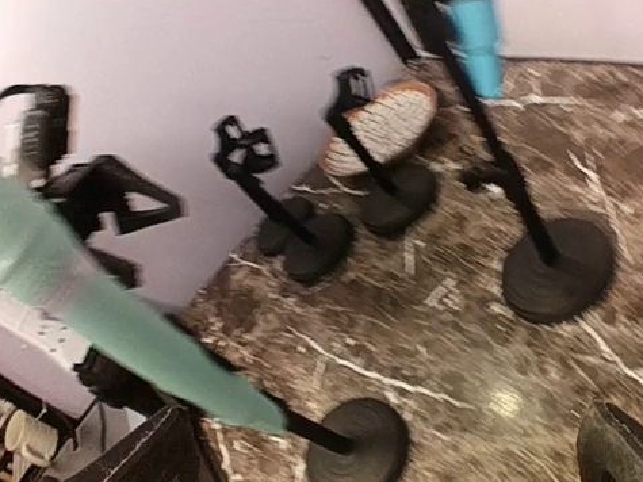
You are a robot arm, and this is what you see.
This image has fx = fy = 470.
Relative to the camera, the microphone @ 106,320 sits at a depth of 19.5 cm.
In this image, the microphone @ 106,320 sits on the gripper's left.
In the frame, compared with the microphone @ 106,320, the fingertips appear lower.
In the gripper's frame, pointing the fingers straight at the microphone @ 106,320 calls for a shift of 13.8 cm to the left and 4.9 cm down.
